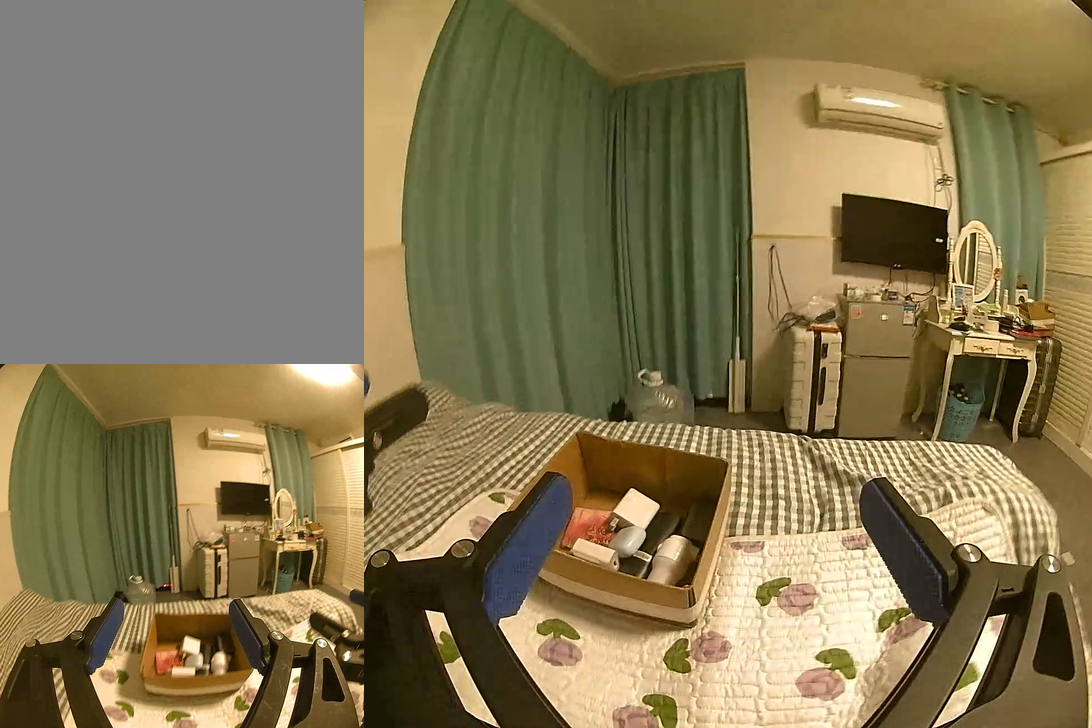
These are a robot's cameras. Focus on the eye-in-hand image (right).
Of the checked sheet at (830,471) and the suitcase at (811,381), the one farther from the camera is the suitcase.
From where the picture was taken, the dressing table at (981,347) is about 1.58 metres away.
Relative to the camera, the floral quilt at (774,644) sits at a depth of 0.27 metres.
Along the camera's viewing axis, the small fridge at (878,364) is 1.80 metres out.
